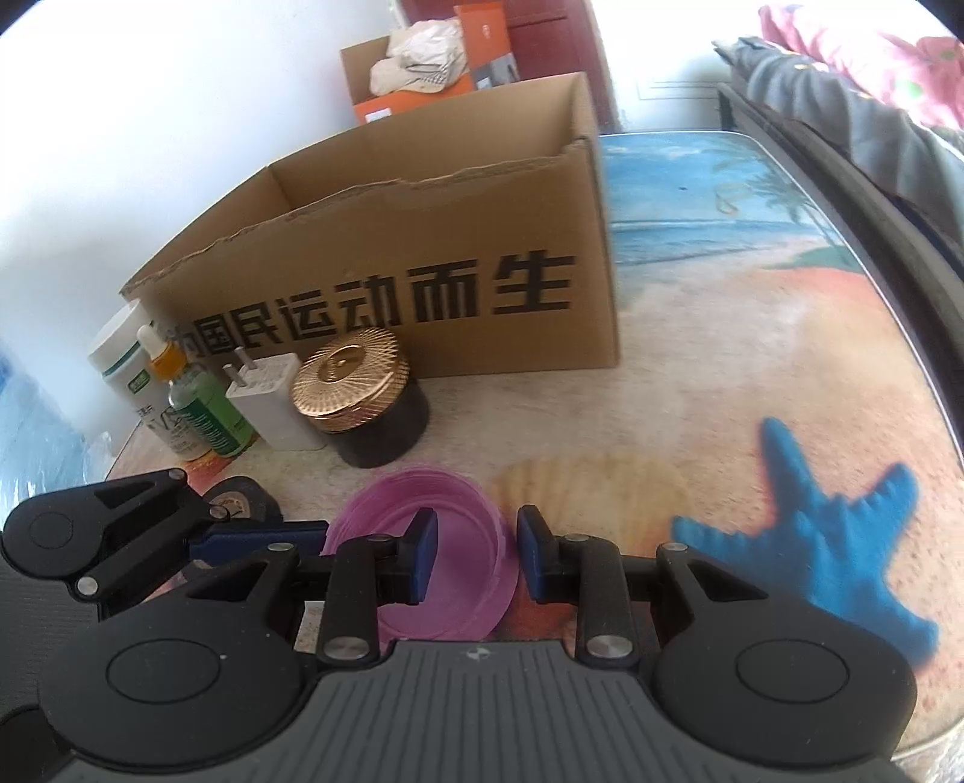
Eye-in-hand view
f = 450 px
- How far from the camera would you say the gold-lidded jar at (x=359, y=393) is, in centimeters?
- 18.0 centimeters.
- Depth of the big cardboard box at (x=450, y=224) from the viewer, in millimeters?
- 160 millimeters.
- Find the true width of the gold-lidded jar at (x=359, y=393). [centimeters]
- 4.7 centimeters.
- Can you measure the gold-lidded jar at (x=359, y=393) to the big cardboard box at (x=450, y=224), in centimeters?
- 7.6 centimeters.
